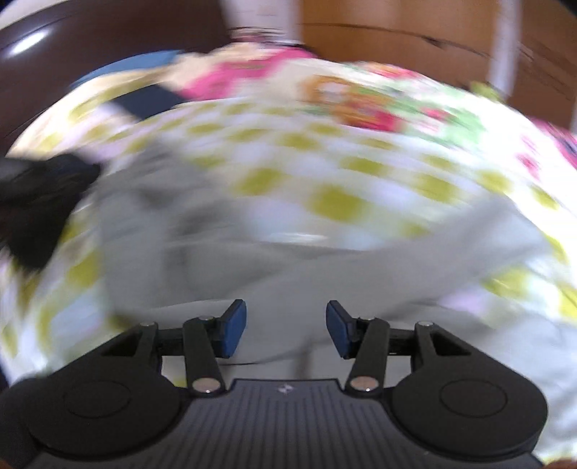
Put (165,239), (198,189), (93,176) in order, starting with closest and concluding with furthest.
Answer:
(165,239)
(198,189)
(93,176)

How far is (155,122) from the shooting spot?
1.878 ft

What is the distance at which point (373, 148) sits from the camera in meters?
0.42

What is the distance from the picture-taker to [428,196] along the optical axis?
32.2 centimetres

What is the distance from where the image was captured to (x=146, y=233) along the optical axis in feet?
0.95

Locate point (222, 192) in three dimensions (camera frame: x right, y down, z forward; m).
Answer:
(-0.075, -0.059, 0.319)

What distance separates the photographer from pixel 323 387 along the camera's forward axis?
2.10 inches

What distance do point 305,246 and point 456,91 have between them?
873 millimetres

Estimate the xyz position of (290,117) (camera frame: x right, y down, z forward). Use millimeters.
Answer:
(13, -249, 506)

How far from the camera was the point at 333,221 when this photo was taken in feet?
0.94

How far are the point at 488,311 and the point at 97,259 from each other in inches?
17.40

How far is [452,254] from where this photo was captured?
257 millimetres

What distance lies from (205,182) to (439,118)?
0.58 meters

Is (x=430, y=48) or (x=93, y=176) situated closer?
(x=93, y=176)

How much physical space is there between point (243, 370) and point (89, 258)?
24.6cm

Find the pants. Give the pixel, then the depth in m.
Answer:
[252,260], 0.256 m

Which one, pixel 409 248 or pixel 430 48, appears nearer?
pixel 409 248

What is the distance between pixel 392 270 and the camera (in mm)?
238
